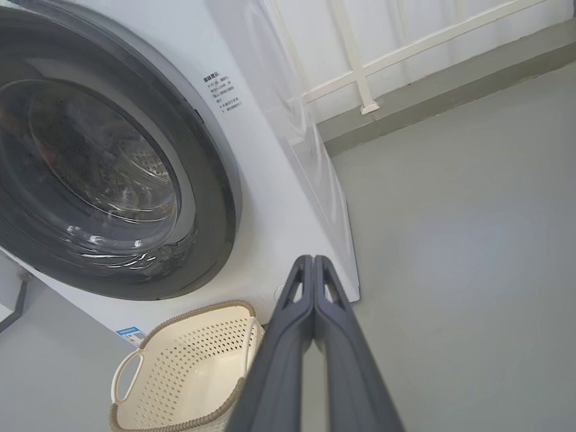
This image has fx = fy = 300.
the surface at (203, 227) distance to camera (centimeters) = 42.5
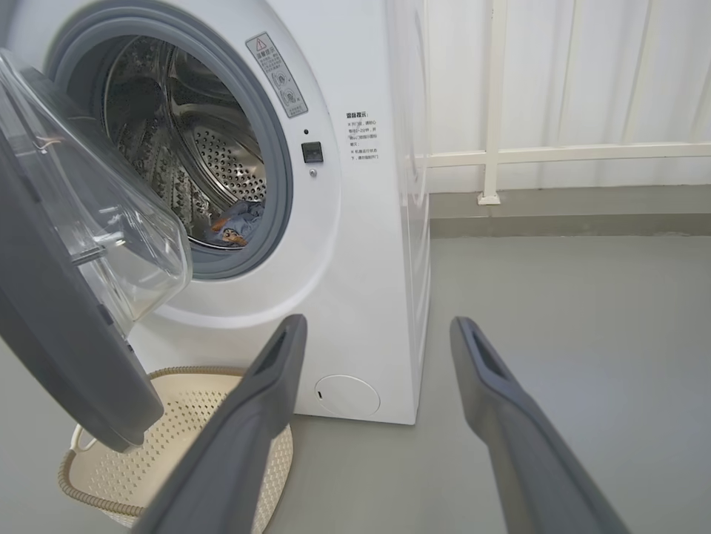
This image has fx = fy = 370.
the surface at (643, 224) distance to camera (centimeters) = 94.6
